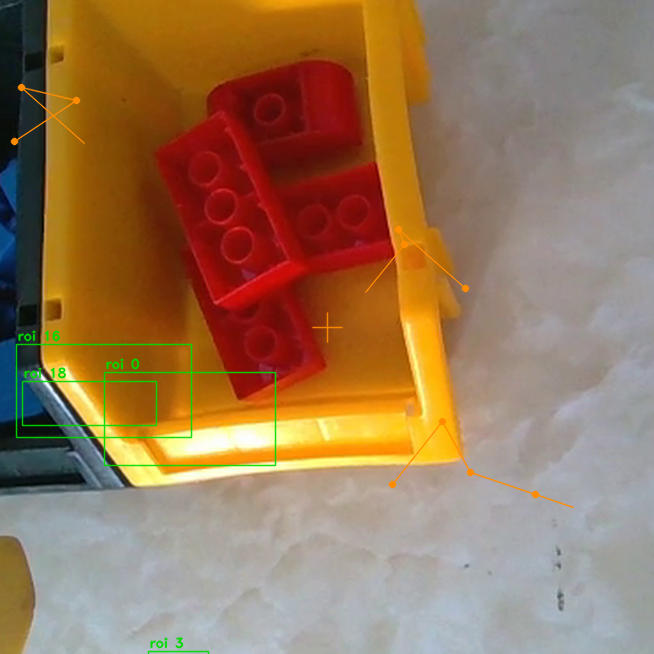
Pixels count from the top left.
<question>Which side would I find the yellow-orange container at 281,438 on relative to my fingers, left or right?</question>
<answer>Left</answer>
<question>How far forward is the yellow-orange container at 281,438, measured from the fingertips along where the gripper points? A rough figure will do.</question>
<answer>121 millimeters</answer>
